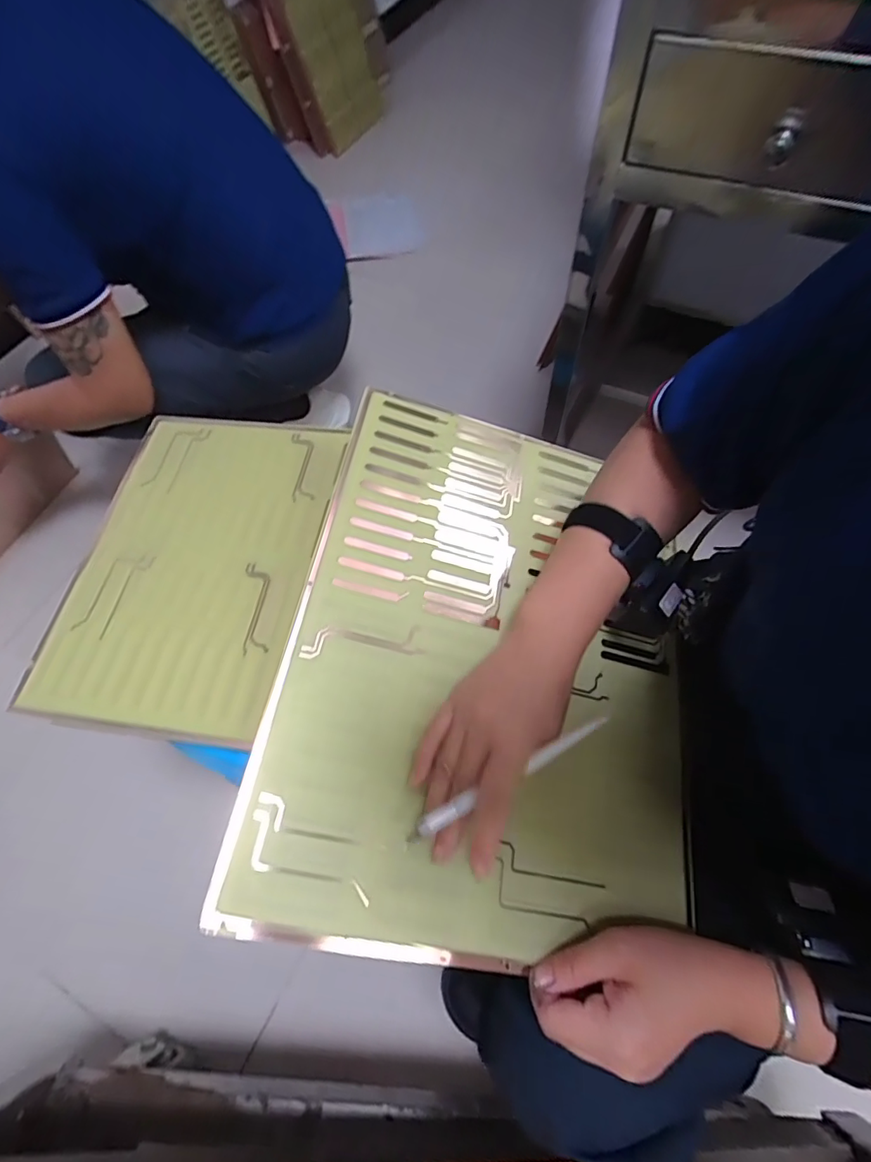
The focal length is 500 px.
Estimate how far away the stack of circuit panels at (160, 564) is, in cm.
47.2
